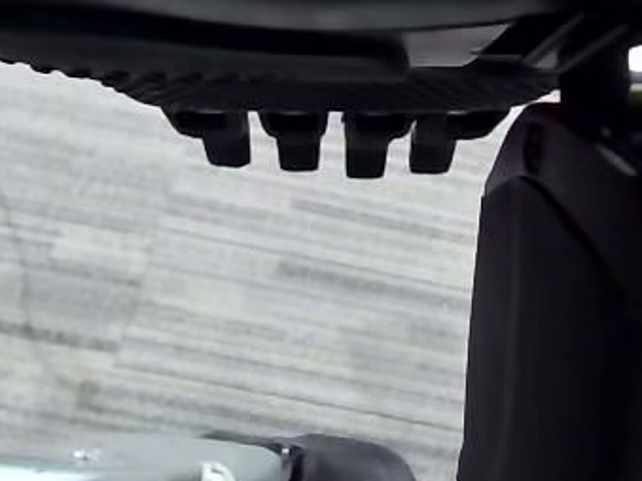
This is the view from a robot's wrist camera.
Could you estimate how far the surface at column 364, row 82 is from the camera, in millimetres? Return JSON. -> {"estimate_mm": 72}
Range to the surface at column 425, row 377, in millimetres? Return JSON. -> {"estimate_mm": 559}
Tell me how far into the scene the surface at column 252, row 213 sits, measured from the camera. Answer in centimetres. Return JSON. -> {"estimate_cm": 59.1}
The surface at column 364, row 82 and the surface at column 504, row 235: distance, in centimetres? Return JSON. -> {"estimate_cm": 2.6}
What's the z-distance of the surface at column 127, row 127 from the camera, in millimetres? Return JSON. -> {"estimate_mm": 606}
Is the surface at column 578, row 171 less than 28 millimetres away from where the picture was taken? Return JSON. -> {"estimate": false}
